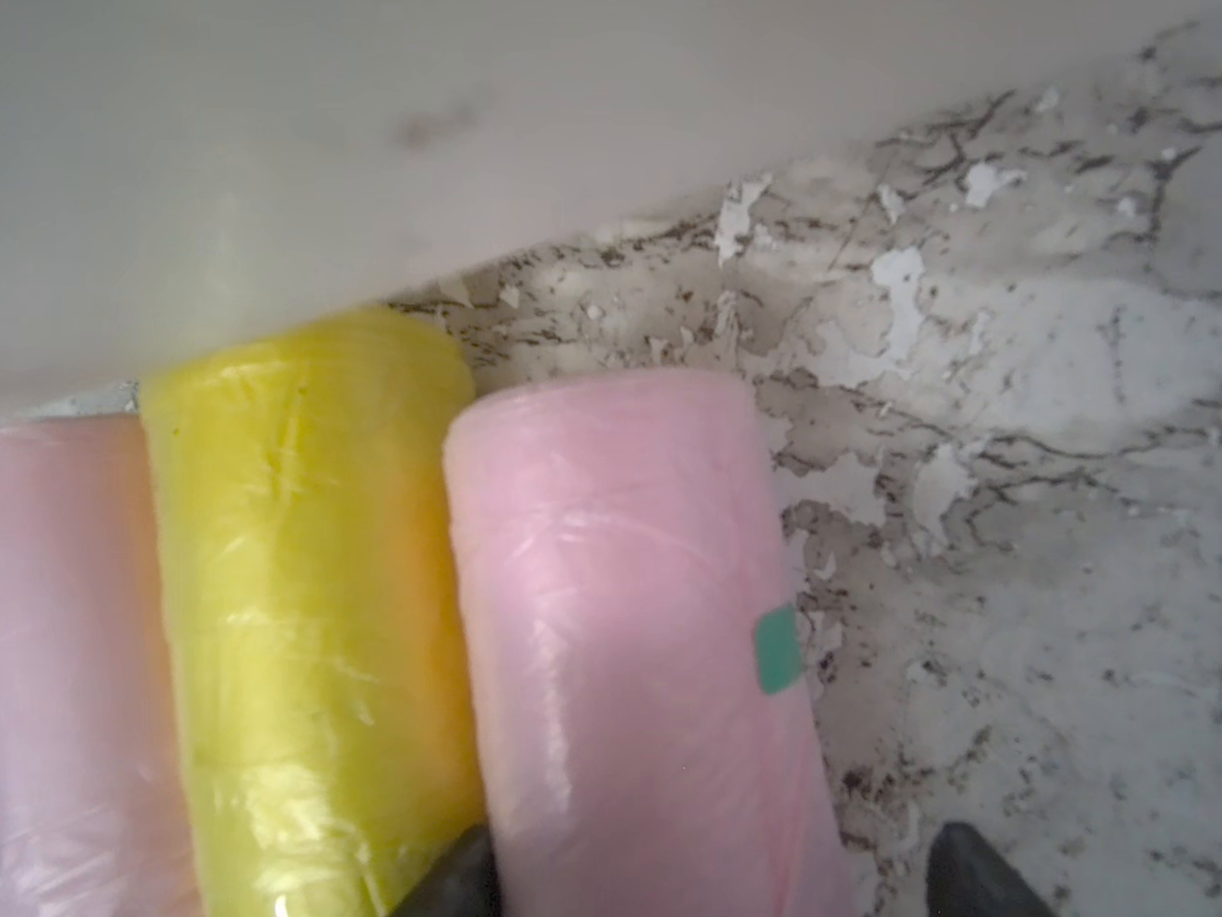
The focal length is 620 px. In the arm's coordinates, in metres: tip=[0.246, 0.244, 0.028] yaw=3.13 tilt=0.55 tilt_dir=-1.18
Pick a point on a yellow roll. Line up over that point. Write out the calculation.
Yellow roll: at (303, 586)
Spot straight below the gripper: (706, 866)
Offset right in the image ≈ -0.056 m
Offset up in the image ≈ 0.040 m
Image right, in the arm's axes = (cos(yaw), sin(yaw)) = (cos(3.13), sin(3.13)) = (-1.000, 0.012)
Image up, in the arm's axes = (-sin(yaw), cos(yaw)) = (-0.012, -1.000)
Move = offset right × image right + offset up × image up = -0.056 × (-1.000, 0.012) + 0.040 × (-0.012, -1.000) = (0.056, -0.041) m
Target = tip + move = (0.246, 0.244) + (0.056, -0.041) = (0.302, 0.203) m
Length of the move = √(0.056² + (-0.041)²) = 0.069 m
Lined up to begin with (within 0.02 m)? 0.069 ≥ 0.02, so no
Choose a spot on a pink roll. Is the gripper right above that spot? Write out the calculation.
Pink roll: at (637, 680)
Spot straight below the gripper: (706, 866)
Offset right in the image ≈ -0.003 m
Offset up in the image ≈ 0.031 m
Image right, in the arm's axes = (cos(yaw), sin(yaw)) = (cos(3.13), sin(3.13)) = (-1.000, 0.012)
Image up, in the arm's axes = (-sin(yaw), cos(yaw)) = (-0.012, -1.000)
Move = offset right × image right + offset up × image up = -0.003 × (-1.000, 0.012) + 0.031 × (-0.012, -1.000) = (0.003, -0.031) m
Target = tip + move = (0.246, 0.244) + (0.003, -0.031) = (0.249, 0.213) m
Length of the move = √(0.003² + (-0.031)²) = 0.031 m
Lined up (within 0.02 m)? 0.031 ≥ 0.02, so no
